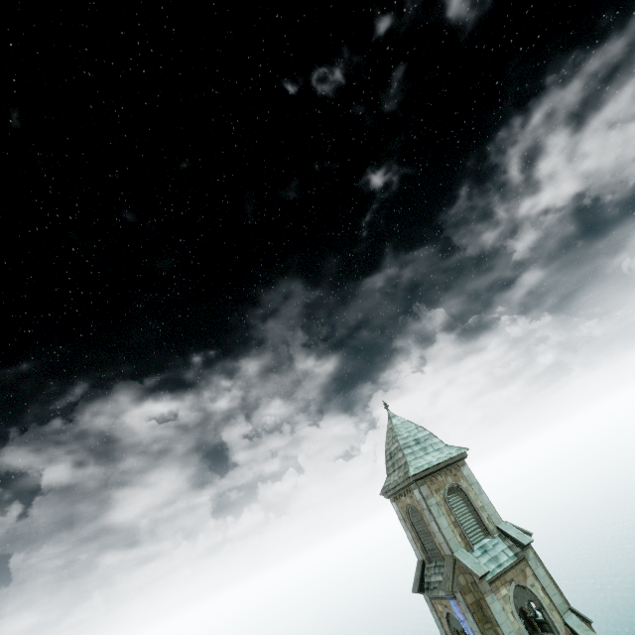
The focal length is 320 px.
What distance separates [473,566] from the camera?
19156mm

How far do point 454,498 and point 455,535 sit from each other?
2286mm

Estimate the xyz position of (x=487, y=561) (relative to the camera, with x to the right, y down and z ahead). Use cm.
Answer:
(1064, 1524, 1986)

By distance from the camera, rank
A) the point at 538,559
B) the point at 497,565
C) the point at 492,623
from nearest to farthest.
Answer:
the point at 492,623
the point at 497,565
the point at 538,559

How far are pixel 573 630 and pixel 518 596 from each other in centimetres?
300

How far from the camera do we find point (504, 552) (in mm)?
20344

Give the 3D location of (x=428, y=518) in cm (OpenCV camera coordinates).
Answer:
(765, 1389, 2195)

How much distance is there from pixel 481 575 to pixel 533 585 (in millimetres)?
3966

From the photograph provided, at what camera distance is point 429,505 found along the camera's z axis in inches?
860

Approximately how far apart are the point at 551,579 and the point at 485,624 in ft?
19.3

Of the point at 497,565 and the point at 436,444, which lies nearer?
the point at 497,565

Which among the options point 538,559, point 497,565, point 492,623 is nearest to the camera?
point 492,623

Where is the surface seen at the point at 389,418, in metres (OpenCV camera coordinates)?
(6.36, 8.91, 28.09)

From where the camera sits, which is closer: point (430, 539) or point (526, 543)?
point (526, 543)

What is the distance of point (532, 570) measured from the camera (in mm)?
19906

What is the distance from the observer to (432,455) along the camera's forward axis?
2430 cm

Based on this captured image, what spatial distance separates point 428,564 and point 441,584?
2.18 m

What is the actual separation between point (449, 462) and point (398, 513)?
6057 millimetres

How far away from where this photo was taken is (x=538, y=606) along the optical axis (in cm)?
1881

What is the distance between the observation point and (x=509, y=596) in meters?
18.7

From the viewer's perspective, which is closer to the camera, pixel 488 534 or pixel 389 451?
pixel 488 534

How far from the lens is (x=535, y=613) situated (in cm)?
2175

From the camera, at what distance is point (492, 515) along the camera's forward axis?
2231cm
